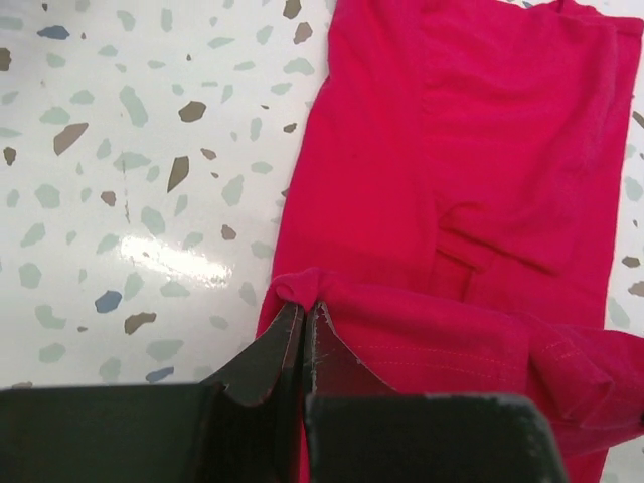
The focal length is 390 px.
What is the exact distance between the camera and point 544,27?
301 millimetres

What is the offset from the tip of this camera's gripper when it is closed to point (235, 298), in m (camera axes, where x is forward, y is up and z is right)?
(0.095, -0.009, -0.049)

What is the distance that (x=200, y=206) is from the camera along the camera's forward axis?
0.253 metres

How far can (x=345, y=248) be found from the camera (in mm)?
249

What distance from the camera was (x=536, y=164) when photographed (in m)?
0.274

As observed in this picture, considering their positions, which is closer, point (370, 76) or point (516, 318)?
point (516, 318)

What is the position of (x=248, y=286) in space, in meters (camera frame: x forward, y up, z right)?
(0.246, -0.026, -0.050)

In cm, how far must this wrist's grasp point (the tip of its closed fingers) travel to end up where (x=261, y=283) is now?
10.4

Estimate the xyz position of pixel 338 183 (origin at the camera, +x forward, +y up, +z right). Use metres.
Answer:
(0.259, 0.040, 0.007)

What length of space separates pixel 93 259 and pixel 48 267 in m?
0.025

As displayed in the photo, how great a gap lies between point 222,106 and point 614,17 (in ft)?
1.015

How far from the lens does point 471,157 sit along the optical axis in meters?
0.273

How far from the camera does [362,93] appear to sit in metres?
0.273

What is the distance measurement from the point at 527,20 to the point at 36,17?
0.360m

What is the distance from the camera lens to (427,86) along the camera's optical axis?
0.920 ft

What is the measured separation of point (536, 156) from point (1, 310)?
14.05 inches

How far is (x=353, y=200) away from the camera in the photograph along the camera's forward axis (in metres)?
0.257

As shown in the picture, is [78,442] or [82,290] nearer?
[78,442]

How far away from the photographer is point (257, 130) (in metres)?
0.269

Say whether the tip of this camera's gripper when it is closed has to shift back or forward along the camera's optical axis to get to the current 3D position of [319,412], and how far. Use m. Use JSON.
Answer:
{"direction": "back", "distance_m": 0.116}

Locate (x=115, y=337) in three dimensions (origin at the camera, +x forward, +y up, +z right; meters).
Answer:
(0.230, -0.055, -0.126)

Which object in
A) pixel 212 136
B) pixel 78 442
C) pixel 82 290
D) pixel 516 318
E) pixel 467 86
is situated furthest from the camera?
pixel 467 86

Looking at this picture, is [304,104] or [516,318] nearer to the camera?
[516,318]

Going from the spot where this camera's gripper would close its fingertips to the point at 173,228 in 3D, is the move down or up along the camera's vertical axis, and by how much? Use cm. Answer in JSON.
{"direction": "up", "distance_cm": 3.4}

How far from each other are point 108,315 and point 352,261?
0.151 metres

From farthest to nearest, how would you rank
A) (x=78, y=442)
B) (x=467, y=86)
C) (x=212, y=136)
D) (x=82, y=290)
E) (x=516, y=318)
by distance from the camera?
(x=467, y=86) → (x=212, y=136) → (x=82, y=290) → (x=516, y=318) → (x=78, y=442)

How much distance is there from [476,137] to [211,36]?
0.666 ft
